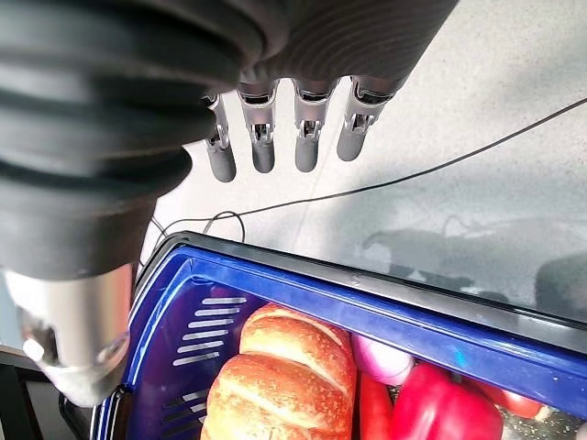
How far are the spot at pixel (x=101, y=261) and the spot at pixel (x=276, y=328) from each other in centimetres? Number only.
20.1
Guess how far the spot at pixel (x=276, y=328) is from the lens. (in centimetres) Number only.
24.7
is the spot at pixel (x=323, y=16) nearer to camera compared to the spot at pixel (x=293, y=347)
Yes
